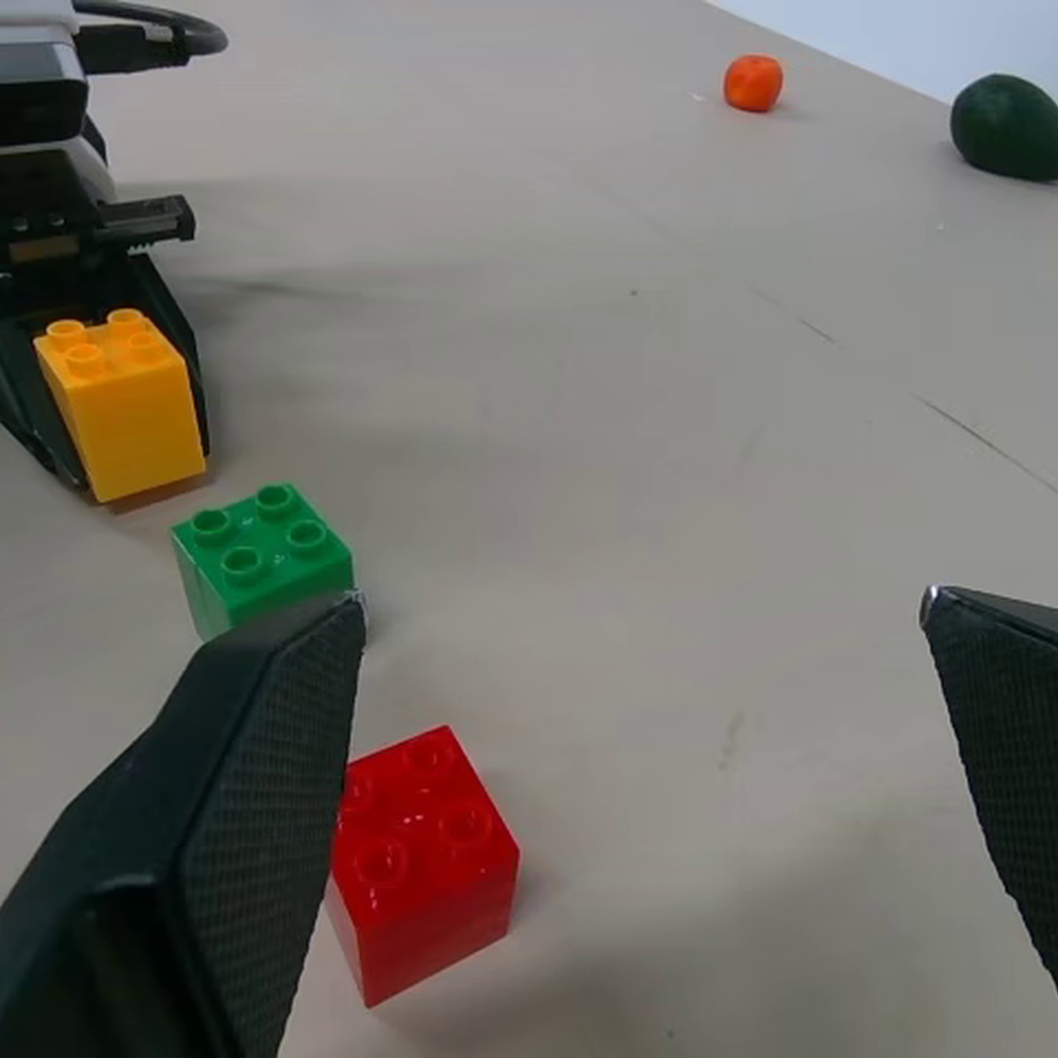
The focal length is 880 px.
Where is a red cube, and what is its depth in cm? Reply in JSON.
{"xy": [419, 862], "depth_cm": 14.5}
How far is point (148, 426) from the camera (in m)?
0.232
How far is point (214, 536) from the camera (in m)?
0.195
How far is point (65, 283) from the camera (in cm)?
26.3
